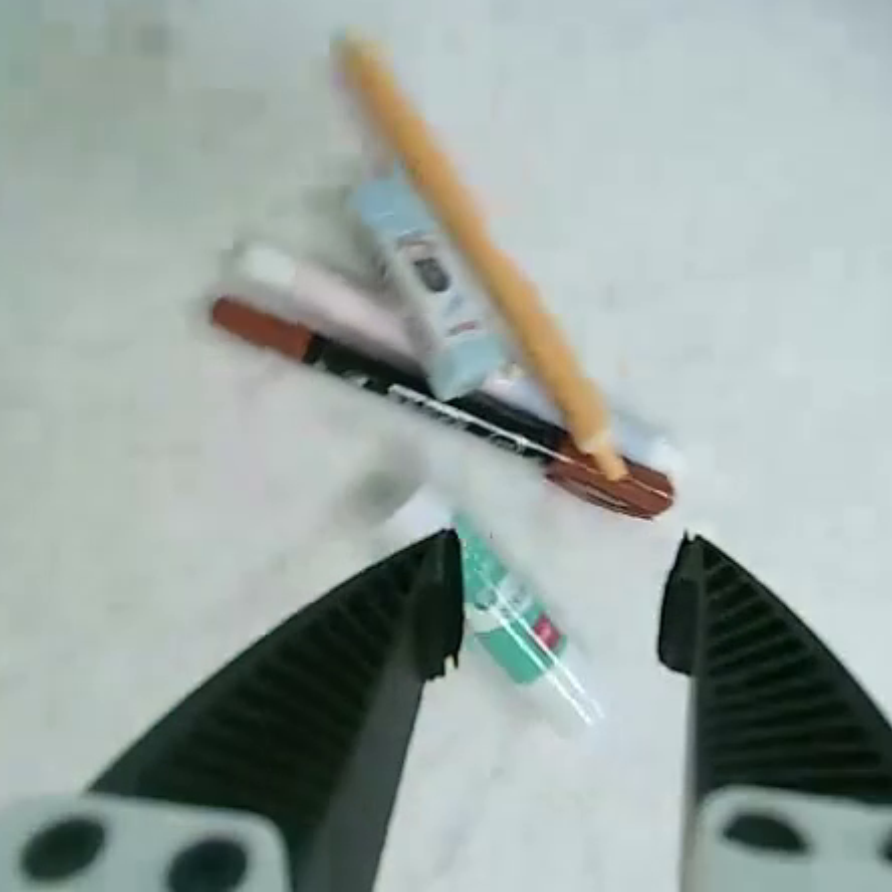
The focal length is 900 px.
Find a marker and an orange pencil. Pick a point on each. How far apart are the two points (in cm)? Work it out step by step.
Marker: pixel (643, 495), depth ~ 26.3 cm
Orange pencil: pixel (541, 340), depth ~ 24.9 cm
Gap in the image plane ~ 5.3 cm
Depth gap = 26.3 - 24.9 = 1.4 cm
Total distance = sqrt(gap in the image plane**2 + depth gap**2) = sqrt(5.3**2 + 1.4**2) = 5.5 cm
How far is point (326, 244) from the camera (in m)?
0.25
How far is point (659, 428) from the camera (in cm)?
27.9
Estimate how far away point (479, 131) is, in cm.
26.8
